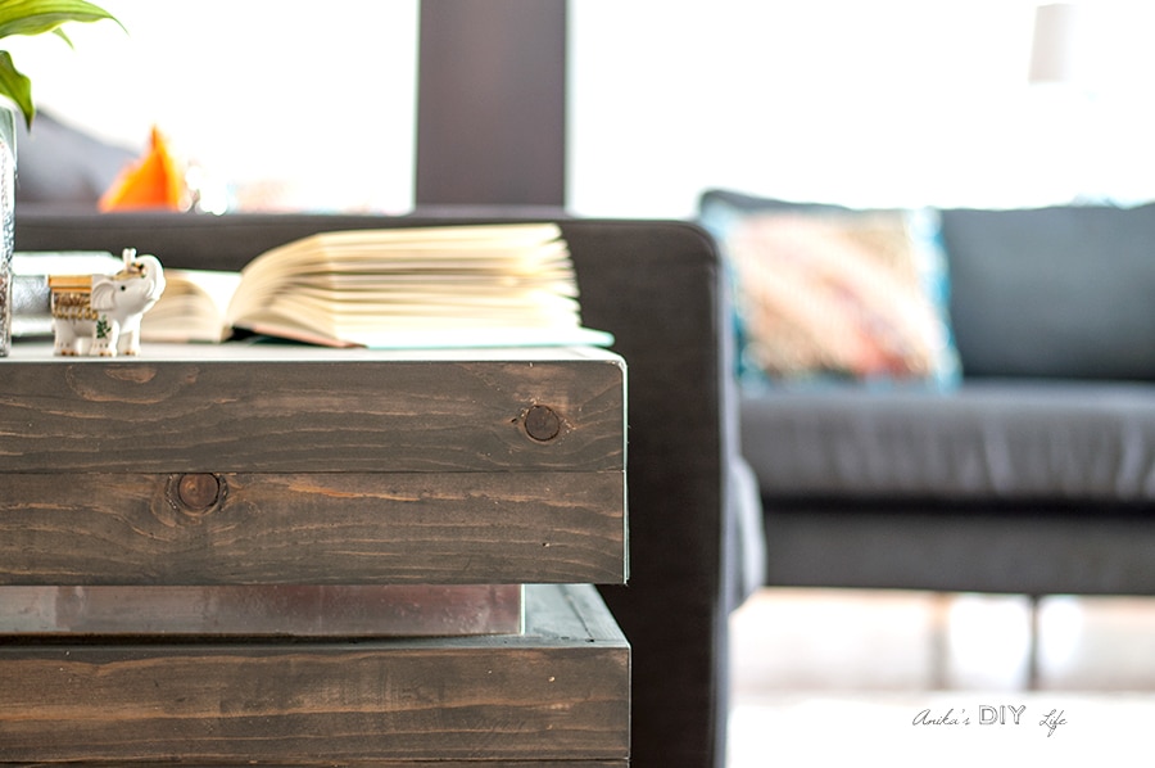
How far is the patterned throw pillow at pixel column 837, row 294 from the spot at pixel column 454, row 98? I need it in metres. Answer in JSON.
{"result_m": 0.75}
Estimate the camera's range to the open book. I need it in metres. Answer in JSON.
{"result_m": 1.48}
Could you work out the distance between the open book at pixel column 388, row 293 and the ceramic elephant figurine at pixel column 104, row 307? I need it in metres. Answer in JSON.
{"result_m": 0.21}
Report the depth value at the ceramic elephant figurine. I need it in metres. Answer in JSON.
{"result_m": 1.41}
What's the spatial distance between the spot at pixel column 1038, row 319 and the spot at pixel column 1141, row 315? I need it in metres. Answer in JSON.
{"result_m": 0.18}
